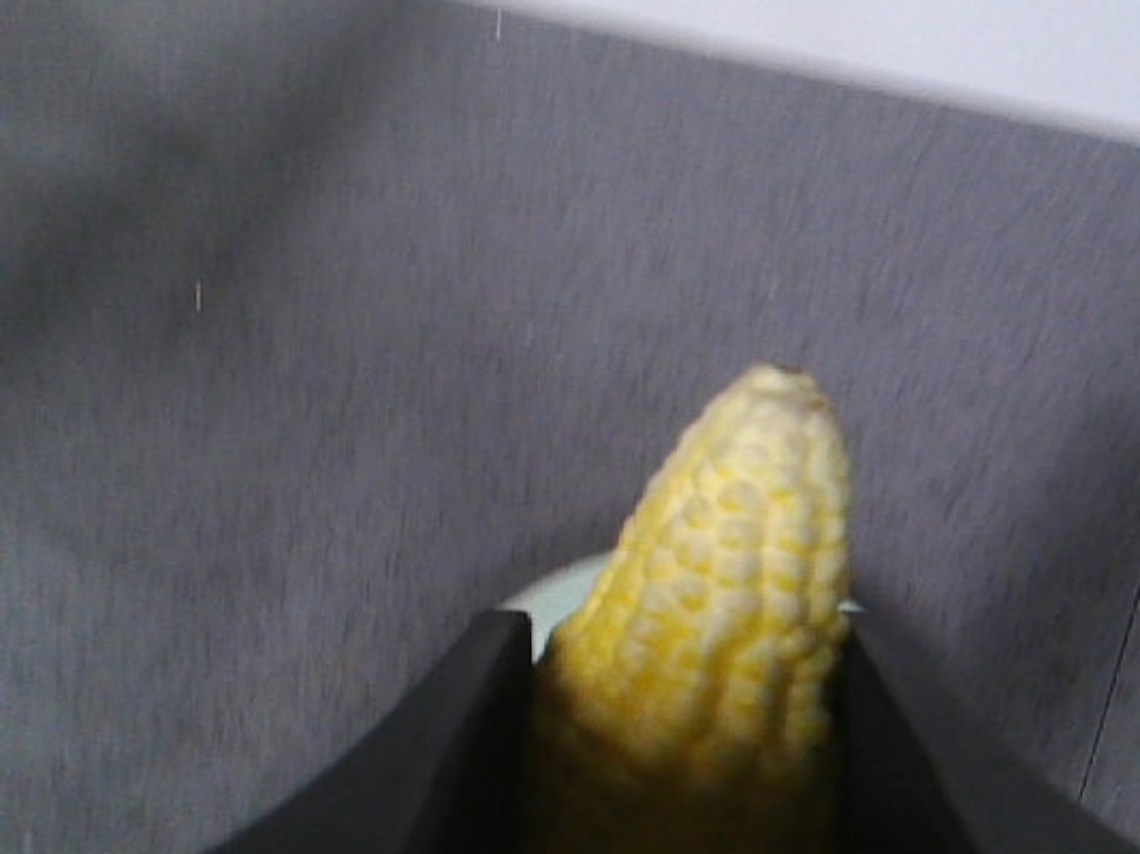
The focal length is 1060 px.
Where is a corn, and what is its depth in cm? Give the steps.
Pixel: (679, 748)
Opposite edges: (540, 663), (830, 678)
Size in pixels = √((830 - 540)² + (678 - 663)²) = 290 px
Physical size ≈ 3.0 cm
Depth = focal length · physical size / size in pixels = 1060 · 3.0 / 290 = 11.0 cm
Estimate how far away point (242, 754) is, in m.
0.410
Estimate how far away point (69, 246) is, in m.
0.542
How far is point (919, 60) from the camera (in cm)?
51.5
